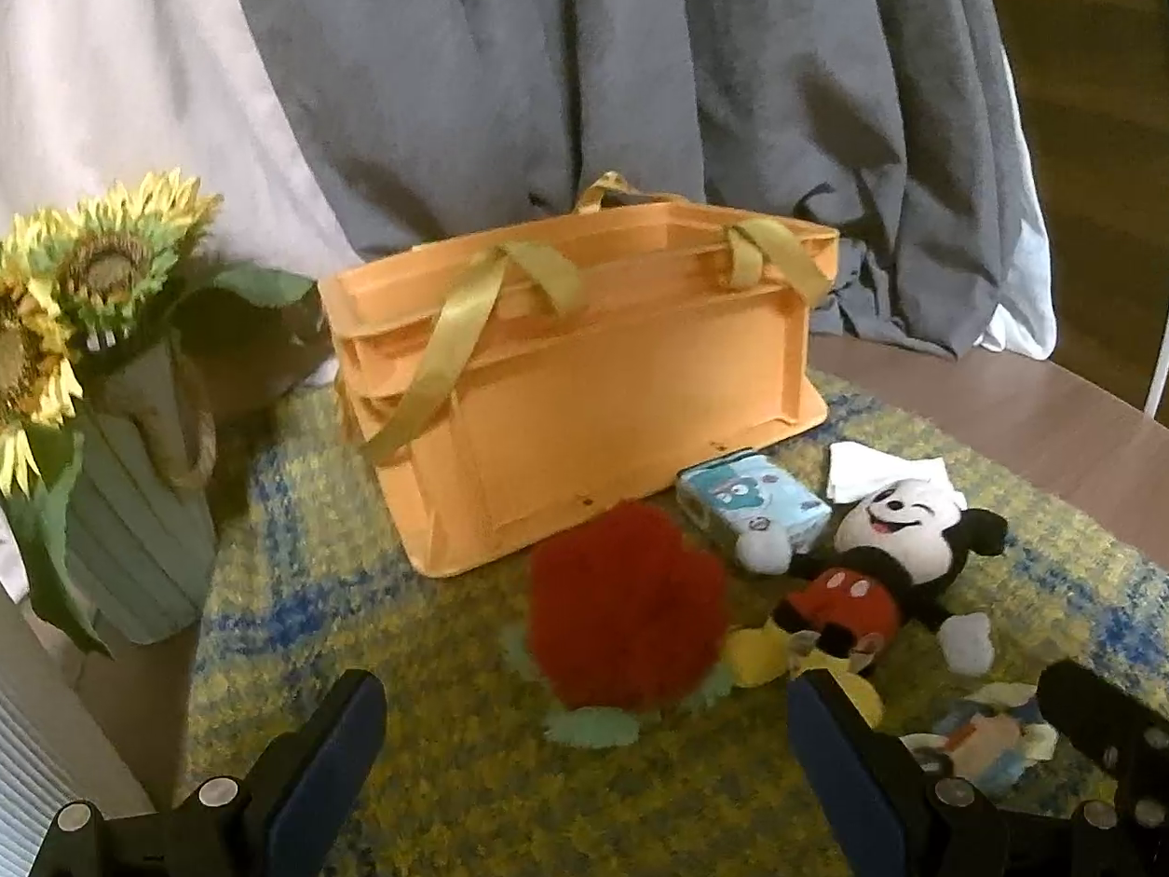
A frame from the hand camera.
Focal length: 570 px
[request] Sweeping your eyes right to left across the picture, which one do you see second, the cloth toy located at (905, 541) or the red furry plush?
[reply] The red furry plush.
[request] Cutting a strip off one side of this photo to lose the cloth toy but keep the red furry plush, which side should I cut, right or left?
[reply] Right.
